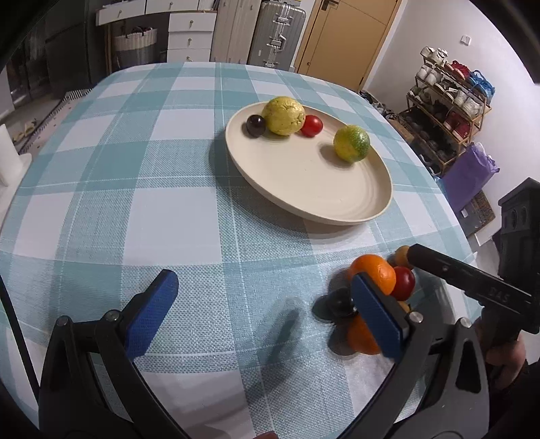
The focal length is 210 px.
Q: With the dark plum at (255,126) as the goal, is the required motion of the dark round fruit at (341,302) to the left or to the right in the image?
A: left
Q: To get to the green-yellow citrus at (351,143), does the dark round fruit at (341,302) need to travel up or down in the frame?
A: up
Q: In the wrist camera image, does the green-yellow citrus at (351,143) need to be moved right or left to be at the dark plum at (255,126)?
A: left
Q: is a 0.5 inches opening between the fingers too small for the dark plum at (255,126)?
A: yes
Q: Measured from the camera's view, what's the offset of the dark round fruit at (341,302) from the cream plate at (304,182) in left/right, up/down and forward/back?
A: 0.5 inches to the right; 3.6 inches down; 3.3 inches back
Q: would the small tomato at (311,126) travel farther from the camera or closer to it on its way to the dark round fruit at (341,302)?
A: closer
